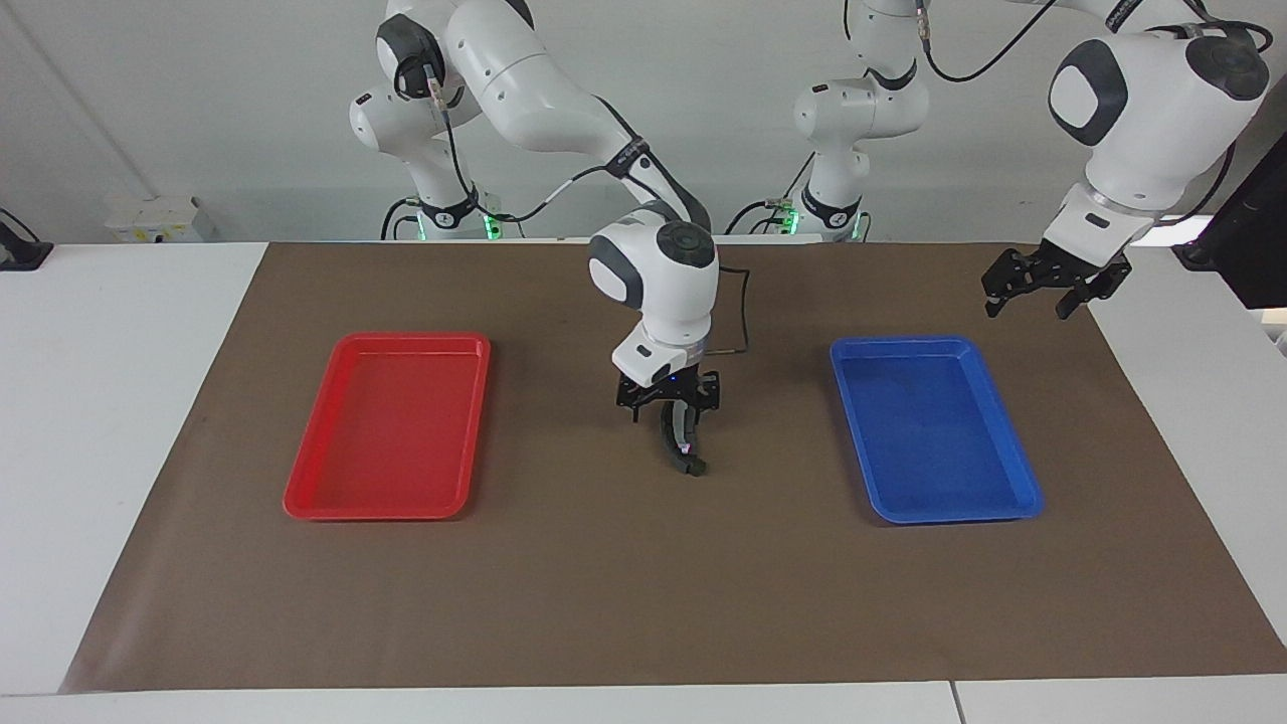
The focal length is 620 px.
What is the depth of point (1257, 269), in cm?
122.8
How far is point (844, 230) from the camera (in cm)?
135.1
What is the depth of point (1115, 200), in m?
0.610
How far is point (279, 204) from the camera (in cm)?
188.9
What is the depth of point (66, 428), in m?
0.980
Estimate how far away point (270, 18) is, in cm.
146.1
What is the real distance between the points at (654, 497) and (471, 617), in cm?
30.2
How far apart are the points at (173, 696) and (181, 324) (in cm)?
63.7
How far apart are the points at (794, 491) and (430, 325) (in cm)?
69.1
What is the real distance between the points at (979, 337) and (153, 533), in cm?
136.5
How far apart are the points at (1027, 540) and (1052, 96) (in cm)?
61.4
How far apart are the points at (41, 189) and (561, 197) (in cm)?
150.6
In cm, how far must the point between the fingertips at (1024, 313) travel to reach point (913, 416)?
26.9
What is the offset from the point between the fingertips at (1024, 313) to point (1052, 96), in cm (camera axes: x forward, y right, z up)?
-15.3, -6.5, 21.6
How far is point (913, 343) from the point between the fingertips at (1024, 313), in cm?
28.2
